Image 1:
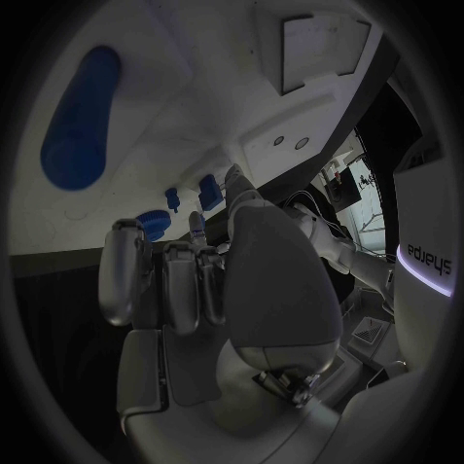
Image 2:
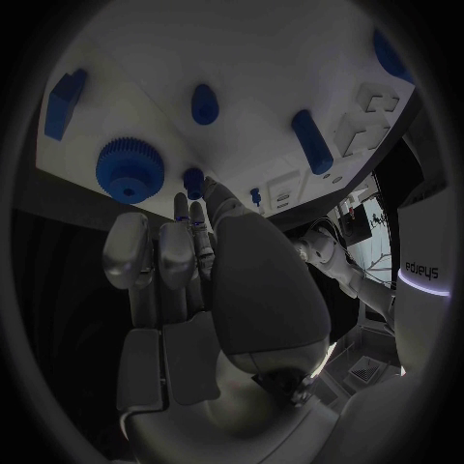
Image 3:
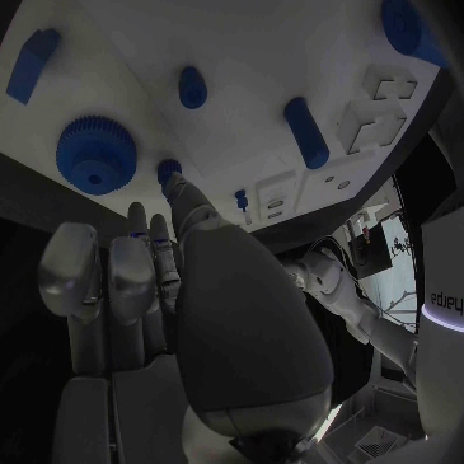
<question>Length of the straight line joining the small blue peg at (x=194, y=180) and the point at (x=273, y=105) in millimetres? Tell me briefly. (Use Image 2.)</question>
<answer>Estimated: 87 millimeters.</answer>
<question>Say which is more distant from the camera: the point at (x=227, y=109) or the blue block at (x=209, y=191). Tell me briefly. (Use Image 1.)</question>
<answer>The blue block at (x=209, y=191), by depth.</answer>
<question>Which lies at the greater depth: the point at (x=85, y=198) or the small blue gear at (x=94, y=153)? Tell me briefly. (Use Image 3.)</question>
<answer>The more distant is the point at (x=85, y=198).</answer>
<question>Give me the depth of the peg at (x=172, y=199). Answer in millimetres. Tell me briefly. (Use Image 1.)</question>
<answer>The peg at (x=172, y=199) sits about 134 millimeters away.</answer>
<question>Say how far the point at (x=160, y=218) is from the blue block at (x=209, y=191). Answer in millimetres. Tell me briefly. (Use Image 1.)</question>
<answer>About 80 millimeters apart.</answer>
